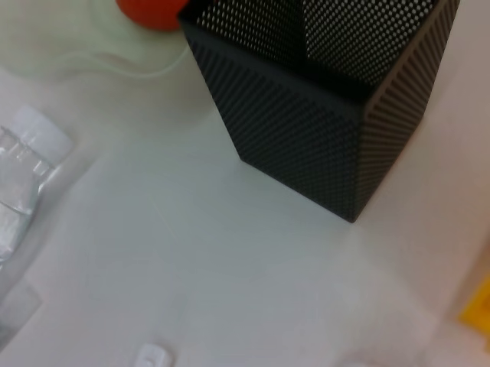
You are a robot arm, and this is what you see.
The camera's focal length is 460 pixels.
- the bottle cap at 38,134 width: 2cm.
- the bottle cap at 38,134 observed depth: 29cm.
